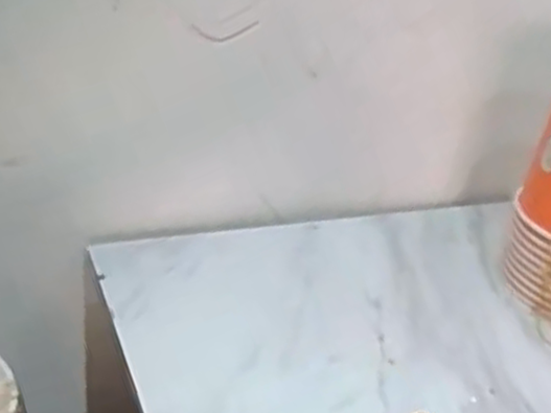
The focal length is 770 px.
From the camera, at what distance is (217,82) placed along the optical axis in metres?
0.65

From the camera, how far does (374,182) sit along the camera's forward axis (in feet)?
2.44

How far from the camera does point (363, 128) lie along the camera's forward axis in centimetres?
71.2

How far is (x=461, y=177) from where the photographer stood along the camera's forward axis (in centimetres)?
78.3

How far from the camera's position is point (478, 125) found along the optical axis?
763 millimetres

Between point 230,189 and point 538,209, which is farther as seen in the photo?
point 230,189

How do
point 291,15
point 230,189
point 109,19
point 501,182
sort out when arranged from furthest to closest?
point 501,182 > point 230,189 > point 291,15 > point 109,19

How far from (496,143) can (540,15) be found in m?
0.13

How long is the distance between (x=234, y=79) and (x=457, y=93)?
224 millimetres

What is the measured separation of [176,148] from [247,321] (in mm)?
163

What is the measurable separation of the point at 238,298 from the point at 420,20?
29.2 centimetres

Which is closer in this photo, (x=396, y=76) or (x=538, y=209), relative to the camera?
(x=538, y=209)

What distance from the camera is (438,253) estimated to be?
0.70m

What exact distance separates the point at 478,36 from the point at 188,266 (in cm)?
34.1

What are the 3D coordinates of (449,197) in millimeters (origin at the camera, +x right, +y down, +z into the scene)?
(179, -10, 788)

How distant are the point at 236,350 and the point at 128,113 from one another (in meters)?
0.21

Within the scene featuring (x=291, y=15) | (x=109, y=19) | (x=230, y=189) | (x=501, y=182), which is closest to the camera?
(x=109, y=19)

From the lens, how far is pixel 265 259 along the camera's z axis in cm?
67.8

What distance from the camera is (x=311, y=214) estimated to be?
0.75 metres

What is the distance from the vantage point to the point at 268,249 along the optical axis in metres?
0.69

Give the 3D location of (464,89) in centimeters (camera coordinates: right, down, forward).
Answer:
(18.3, -11.3, 73.7)

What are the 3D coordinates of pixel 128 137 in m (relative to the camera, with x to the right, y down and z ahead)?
(-0.122, -0.057, 0.648)
